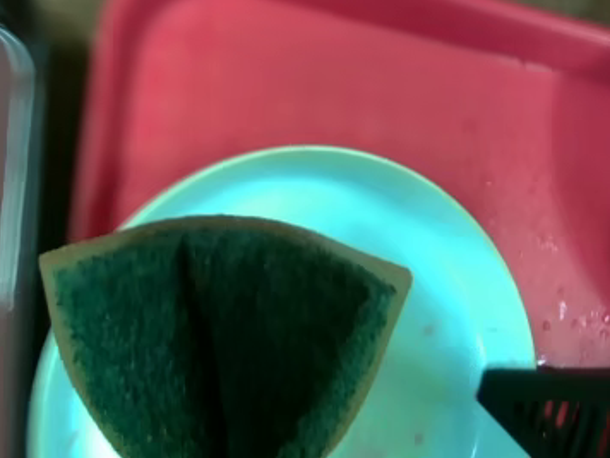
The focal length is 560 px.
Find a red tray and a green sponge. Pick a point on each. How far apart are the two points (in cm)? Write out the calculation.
Red tray: pixel (263, 55), depth ~ 20.5 cm
Green sponge: pixel (225, 314), depth ~ 7.7 cm
Difference in the image plane ~ 8.7 cm
Depth difference = 20.5 - 7.7 = 12.8 cm
Total distance = sqrt(difference in the image plane**2 + depth difference**2) = sqrt(8.7**2 + 12.8**2) = 15.5 cm
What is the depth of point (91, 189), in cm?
18.6
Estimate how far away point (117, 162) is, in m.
0.192
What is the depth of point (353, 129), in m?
0.213
